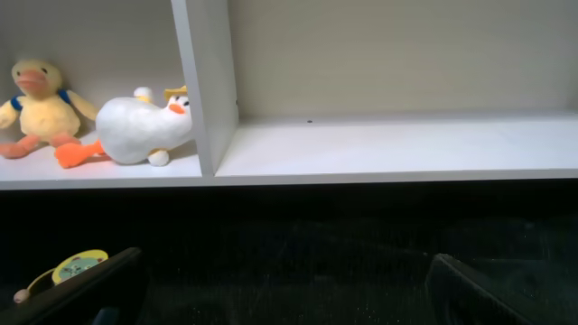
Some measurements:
jaw tips to the white duck plush at (141, 129) forward along the approach axis (centimetres) = 23
end effector to the yellow duck plush at (42, 106) axial (centimetres) = 29
sideways move to the white duck plush at (141, 129) (centimetres) = 17 left
lateral gap from the gripper to the yellow duck plush at (42, 106) (centimetres) = 32 left
